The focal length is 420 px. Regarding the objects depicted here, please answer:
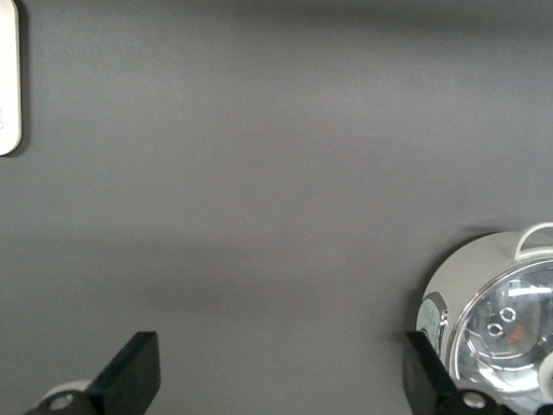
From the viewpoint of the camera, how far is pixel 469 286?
18.40 inches

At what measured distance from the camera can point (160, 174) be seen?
1.913 feet

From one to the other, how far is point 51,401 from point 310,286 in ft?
1.63

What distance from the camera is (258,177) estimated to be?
1.880 feet

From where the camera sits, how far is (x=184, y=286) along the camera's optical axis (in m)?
0.61

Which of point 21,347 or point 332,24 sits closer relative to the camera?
point 332,24

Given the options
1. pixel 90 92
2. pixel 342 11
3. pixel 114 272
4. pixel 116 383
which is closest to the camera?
pixel 116 383

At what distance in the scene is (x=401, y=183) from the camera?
1.835ft

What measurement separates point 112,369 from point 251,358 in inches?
20.48

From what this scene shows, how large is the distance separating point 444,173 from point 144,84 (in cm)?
42.1

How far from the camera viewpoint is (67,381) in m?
0.65

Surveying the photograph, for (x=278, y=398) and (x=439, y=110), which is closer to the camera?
(x=439, y=110)

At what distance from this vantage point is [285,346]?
2.007 ft

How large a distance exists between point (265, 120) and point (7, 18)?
1.200 feet

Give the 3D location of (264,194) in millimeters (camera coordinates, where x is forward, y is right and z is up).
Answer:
(577, -16, 18)

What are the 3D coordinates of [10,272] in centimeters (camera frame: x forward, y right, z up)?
(62.4, -38.5, -9.4)

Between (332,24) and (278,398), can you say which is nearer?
(332,24)

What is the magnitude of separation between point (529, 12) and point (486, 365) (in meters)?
0.45

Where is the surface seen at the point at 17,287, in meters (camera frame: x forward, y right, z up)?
(0.627, -0.376, -0.116)

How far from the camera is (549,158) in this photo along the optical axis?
53.8cm

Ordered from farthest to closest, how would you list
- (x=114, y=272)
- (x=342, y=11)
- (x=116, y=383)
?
1. (x=114, y=272)
2. (x=342, y=11)
3. (x=116, y=383)

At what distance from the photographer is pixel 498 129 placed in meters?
0.54

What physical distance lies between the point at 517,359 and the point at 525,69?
36.4 centimetres
